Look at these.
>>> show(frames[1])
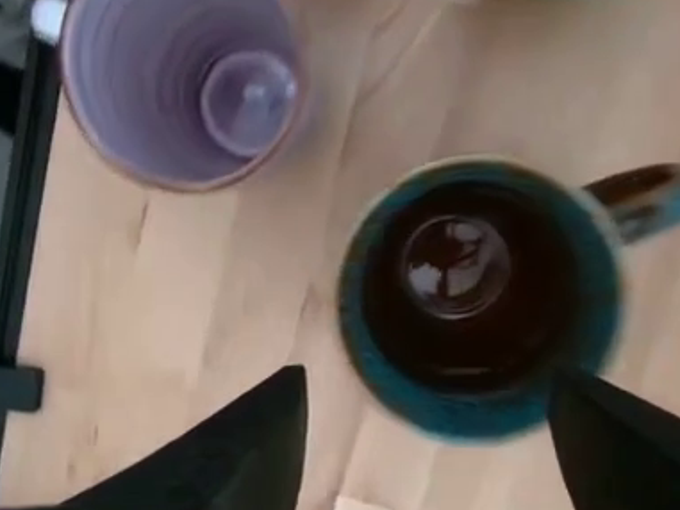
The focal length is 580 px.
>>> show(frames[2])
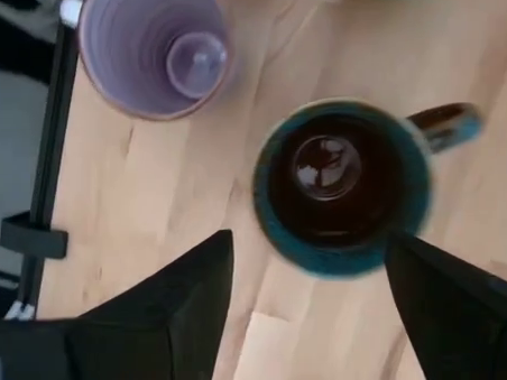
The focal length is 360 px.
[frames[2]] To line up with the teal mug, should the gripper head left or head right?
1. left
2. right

2.

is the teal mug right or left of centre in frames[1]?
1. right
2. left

1.

